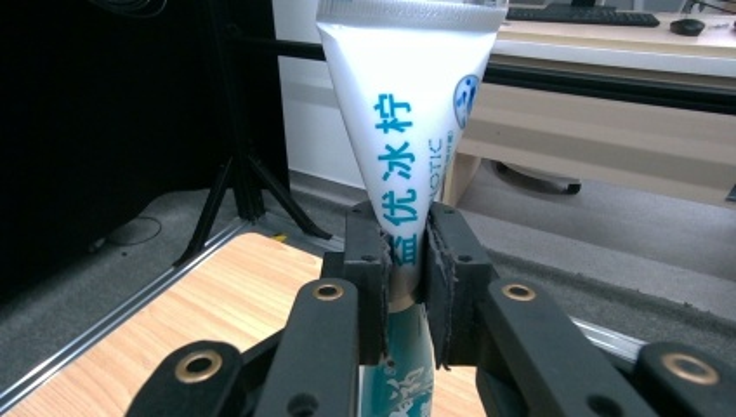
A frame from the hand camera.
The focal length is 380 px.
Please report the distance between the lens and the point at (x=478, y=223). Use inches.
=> 61
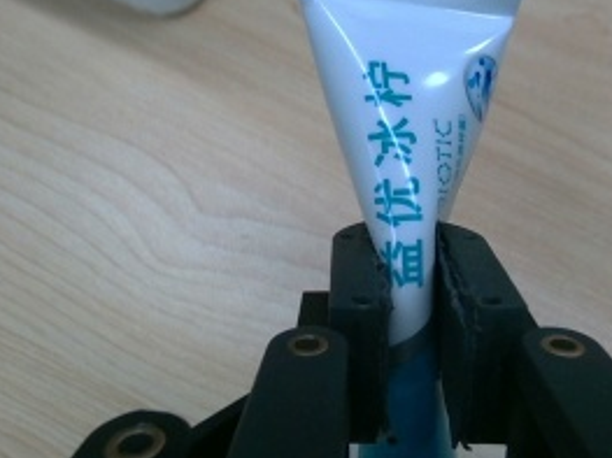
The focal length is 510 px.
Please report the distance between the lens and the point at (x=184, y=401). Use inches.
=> 7
